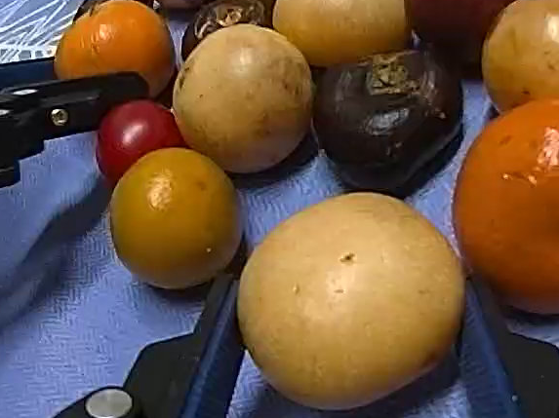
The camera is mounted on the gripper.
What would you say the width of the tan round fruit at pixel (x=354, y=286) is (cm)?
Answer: 4.3 cm
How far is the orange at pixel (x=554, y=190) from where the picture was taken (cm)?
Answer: 10.5 cm
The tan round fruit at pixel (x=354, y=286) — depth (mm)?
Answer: 102 mm
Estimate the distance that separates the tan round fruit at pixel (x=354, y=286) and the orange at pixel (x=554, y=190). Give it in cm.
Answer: 4.0 cm
